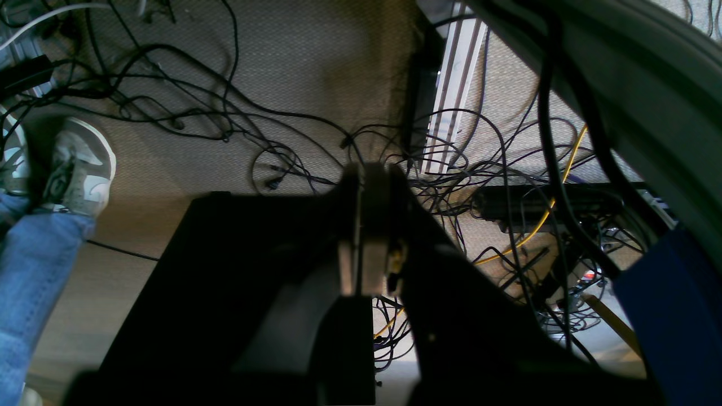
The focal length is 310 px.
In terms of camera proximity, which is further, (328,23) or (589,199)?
(589,199)

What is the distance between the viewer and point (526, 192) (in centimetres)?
73.9

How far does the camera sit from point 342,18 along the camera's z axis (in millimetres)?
518

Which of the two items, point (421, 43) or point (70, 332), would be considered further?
point (70, 332)

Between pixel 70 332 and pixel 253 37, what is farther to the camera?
pixel 70 332

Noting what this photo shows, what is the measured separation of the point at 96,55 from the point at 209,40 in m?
0.229

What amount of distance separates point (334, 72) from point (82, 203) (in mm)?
614

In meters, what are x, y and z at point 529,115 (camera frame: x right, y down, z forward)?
(0.338, -0.188, 0.636)

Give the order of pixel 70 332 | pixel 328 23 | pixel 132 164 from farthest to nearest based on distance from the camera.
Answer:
pixel 70 332 → pixel 132 164 → pixel 328 23

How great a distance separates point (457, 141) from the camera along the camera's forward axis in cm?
66.9

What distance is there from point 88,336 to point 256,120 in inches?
45.88

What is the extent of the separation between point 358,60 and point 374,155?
0.202m

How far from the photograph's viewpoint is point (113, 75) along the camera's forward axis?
1.933 feet

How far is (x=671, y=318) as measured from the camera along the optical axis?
133 mm

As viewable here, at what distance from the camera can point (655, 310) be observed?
0.139 metres

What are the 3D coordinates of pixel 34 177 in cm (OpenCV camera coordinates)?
(-77.6, -6.7, 70.0)

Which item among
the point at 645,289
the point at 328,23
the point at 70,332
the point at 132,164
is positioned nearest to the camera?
the point at 645,289

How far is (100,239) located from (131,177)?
0.317m

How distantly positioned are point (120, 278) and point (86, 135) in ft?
1.647

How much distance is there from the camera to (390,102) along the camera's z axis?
608 millimetres

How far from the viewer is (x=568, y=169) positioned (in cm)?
70.4

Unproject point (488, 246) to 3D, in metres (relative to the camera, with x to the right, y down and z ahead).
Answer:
(0.347, 0.114, 0.878)

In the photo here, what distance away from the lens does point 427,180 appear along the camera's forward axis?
733 mm
